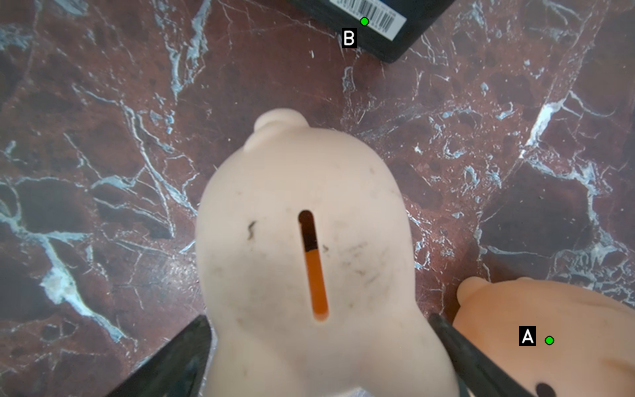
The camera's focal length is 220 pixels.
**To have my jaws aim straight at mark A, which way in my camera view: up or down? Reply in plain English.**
Down from the camera's view.

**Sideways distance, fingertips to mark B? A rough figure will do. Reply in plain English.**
Best guess: 0.03 m to the right.

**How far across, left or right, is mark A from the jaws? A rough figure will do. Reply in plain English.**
I'd say 0.12 m to the right.

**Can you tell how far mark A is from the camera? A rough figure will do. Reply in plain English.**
I'd estimate 0.11 m.

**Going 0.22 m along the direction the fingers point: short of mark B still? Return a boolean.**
false

